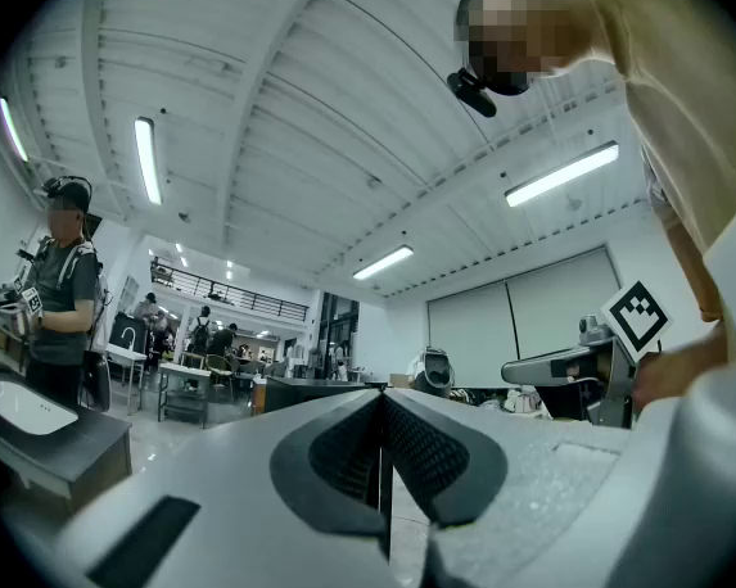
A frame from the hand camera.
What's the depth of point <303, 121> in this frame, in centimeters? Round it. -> 129
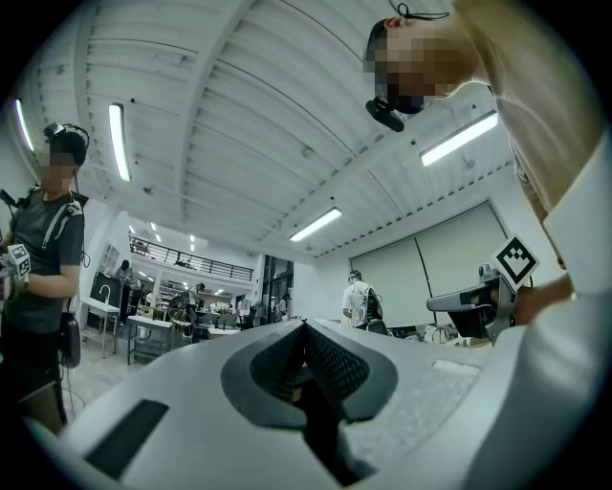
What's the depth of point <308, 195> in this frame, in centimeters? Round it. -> 229
